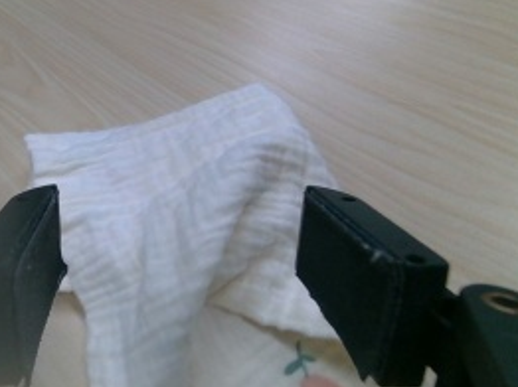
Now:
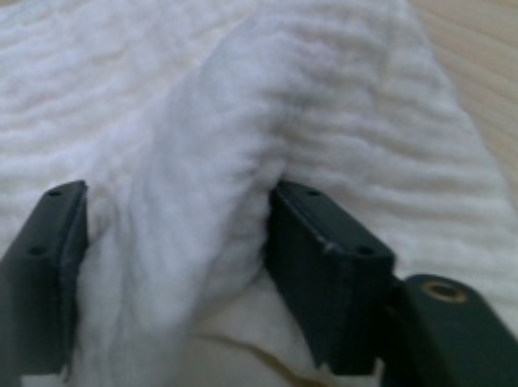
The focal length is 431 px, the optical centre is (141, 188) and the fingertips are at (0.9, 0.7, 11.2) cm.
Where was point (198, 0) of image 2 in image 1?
[208, 129]
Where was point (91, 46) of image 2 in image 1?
[152, 153]
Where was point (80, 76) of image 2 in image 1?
[145, 167]
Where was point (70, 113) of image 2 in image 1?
[138, 185]
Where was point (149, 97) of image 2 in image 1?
[180, 175]
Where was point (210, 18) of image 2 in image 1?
[214, 137]
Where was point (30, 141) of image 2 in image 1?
[116, 198]
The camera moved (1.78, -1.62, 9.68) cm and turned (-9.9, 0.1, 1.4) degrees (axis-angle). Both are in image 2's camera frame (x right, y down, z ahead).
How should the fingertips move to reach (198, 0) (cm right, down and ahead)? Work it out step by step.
Match in image 1: (208, 129)
Lens distortion: small
With the camera's turn undone = (208, 129) rotated by (9.9, -0.1, -1.4) degrees = (207, 49)
Disparity in y = 49 − 0 = 49 px
Pixels from centre = 49 − 188 = -139 px
Depth = (focal length × move down − pixels from centre × move ahead) / disparity = (431 × (-1.62) − (-139) × 9.68) / 49 = (-698.22 − (-1345.52)) / 49 = 647.3 / 49 = 13.2 cm
Right of the camera = (x − centre x) × depth / focal length = (198 − 141) × 13.2 / 431 = 1.7 cm
Down from the camera = (y − centre y) × depth / focal length = (0 − 188) × 13.2 / 431 = -5.8 cm
From the fingertips = (right, down, depth) − fingertips = (1.7, -5.8, 13.2) − (0.9, 0.7, 11.2) = (0.8, -6.5, 2.0) cm
Would the fingertips close on that exact spot? no
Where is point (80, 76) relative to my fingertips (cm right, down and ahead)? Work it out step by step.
Match in image 1: (145, 167)
Lens distortion: small
With the camera's turn undone = (145, 167) rotated by (9.9, -0.1, -1.4) degrees = (143, 91)
Disparity in x = 143 − 80 = 63 px
Pixels from centre = 143 − 141 = 2 px
Depth = (focal length × move right − pixels from centre × move ahead) / disparity = (431 × 1.78 − 2 × 9.68) / 63 = (767.18 − 19.36) / 63 = 747.82 / 63 = 11.9 cm
Right of the camera = (x − centre x) × depth / focal length = (80 − 141) × 11.9 / 431 = -1.7 cm
Down from the camera = (y − centre y) × depth / focal length = (76 − 188) × 11.9 / 431 = -3.1 cm
From the fingertips = (right, down, depth) − fingertips = (-1.7, -3.1, 11.9) − (0.9, 0.7, 11.2) = (-2.6, -3.8, 0.7) cm
Would the fingertips close on that exact spot? no
